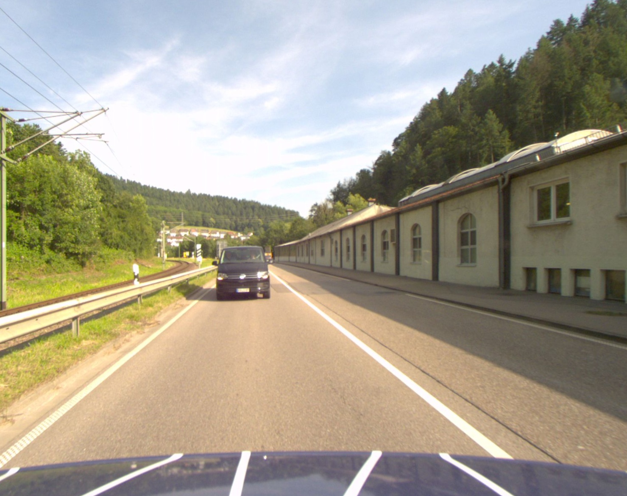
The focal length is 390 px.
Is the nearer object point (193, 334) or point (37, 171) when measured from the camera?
point (193, 334)

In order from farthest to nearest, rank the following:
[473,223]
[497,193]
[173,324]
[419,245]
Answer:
1. [419,245]
2. [473,223]
3. [497,193]
4. [173,324]

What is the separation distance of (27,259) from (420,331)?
89.2 feet

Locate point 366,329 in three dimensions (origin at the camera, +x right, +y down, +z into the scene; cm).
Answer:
(104, 179, 864)

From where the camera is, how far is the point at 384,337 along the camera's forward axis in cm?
784

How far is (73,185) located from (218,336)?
32.5 metres

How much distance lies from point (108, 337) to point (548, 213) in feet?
49.4

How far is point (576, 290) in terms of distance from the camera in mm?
12405

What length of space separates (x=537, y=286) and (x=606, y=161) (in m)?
4.99

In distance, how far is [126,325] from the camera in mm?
8674

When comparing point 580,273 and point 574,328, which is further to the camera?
point 580,273

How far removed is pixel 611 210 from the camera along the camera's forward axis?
11.3 m

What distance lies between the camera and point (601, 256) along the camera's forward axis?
37.9 feet

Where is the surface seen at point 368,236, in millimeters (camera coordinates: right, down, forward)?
(3869, -787, 31011)

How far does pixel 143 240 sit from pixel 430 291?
6307cm

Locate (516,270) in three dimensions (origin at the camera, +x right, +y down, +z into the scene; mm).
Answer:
(6709, 793, 14684)

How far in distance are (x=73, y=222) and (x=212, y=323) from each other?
91.7 ft

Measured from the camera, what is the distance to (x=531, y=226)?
14.0m

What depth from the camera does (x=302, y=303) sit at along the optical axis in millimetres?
13211

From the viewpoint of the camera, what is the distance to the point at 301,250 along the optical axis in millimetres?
70089

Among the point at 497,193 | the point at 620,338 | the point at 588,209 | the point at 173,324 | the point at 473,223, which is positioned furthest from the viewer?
the point at 473,223

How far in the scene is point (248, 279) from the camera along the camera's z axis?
528 inches
